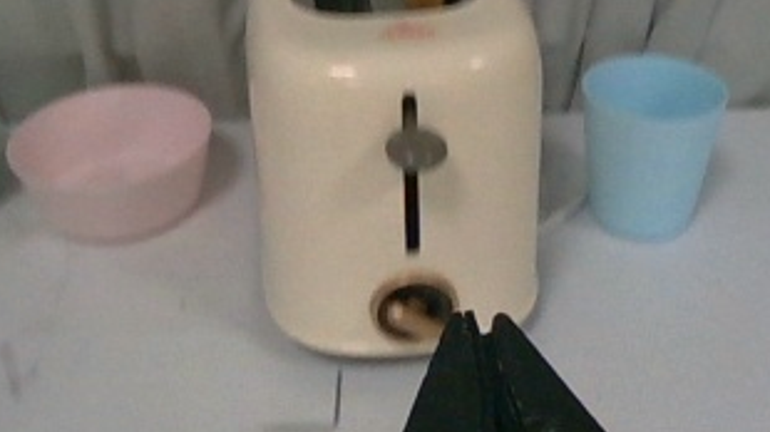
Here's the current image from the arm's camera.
I need the width of the pink bowl at (113, 160).
11.4 cm
So how long's the light blue cup at (659, 187)?
10.4 cm
I'm wondering how far the pink bowl at (113, 160) is from the light blue cup at (659, 187).
33.0 cm
Looking at the light blue cup at (659, 187), how wide is it?
6.4 cm
